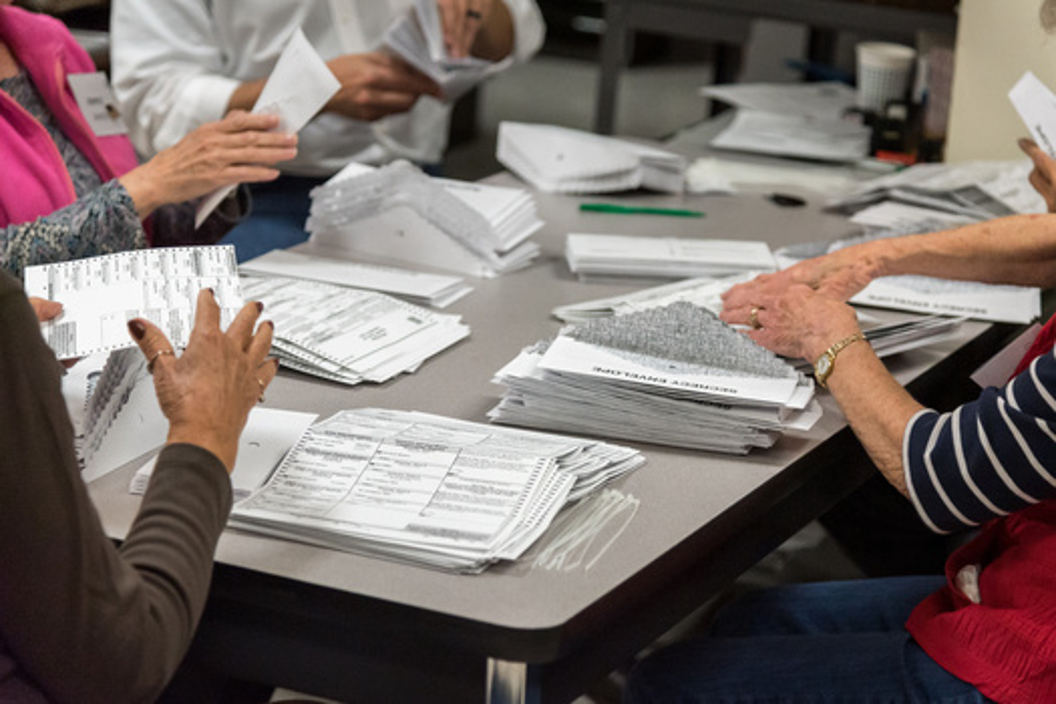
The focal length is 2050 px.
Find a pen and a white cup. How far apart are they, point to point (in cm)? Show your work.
Pen: at (636, 210), depth ≈ 252.7 cm
White cup: at (884, 73), depth ≈ 297.4 cm
Difference across the image ≈ 44.7 cm
Depth difference = 297.4 − 252.7 = 44.7 cm
Straight-line distance = √(difference across the image² + depth difference²) = √(44.7² + 44.7²) = 63.2 cm
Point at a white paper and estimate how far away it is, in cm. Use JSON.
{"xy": [131, 294], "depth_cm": 174.6}
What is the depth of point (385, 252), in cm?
229.7
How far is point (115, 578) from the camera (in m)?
1.455
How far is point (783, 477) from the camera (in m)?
1.787
